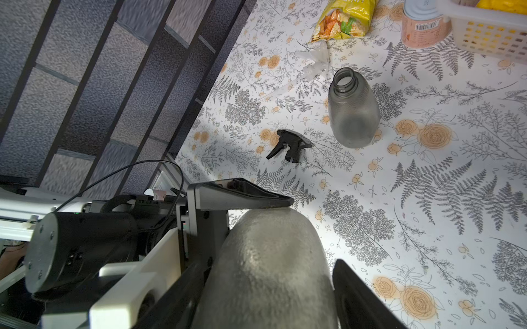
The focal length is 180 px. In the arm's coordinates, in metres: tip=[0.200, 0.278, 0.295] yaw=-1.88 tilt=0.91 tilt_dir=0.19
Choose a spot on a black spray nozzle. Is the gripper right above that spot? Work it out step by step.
Black spray nozzle: at (289, 142)
Going straight down, the gripper lands at: (267, 271)
Gap right in the image ≈ -0.102 m, after correcting for the viewing angle (in raw pixels, the point is right of the landing spot)
Gap up in the image ≈ 0.193 m
Image right, in the arm's axes = (cos(yaw), sin(yaw)) = (cos(-1.88), sin(-1.88)) = (-0.304, -0.953)
Image up, in the arm's axes = (-sin(yaw), cos(yaw)) = (0.953, -0.304)
Move = gap right × image right + gap up × image up = -0.102 × (-0.304, -0.953) + 0.193 × (0.953, -0.304) = (0.215, 0.039) m
Goal = tip + move = (0.200, 0.278) + (0.215, 0.039) = (0.415, 0.317) m
Distance to move = √(0.215² + 0.039²) = 0.219 m
Lined up (within 0.02 m)? 0.219 ≥ 0.02, so no
